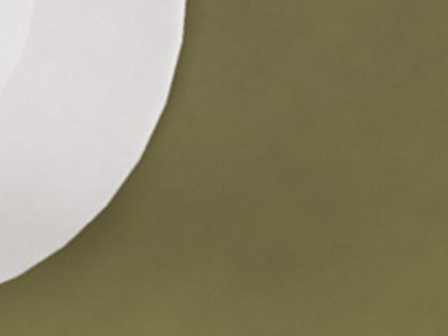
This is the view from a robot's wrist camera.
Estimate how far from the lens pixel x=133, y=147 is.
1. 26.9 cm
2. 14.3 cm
2.
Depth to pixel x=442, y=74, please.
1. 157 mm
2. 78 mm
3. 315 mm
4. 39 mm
1.
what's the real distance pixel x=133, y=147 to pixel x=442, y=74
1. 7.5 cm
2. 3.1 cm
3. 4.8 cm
1.
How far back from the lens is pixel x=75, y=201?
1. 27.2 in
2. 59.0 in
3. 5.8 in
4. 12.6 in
3.
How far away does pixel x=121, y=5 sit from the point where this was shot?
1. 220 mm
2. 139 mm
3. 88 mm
2.
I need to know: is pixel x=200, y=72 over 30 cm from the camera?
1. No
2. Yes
1.
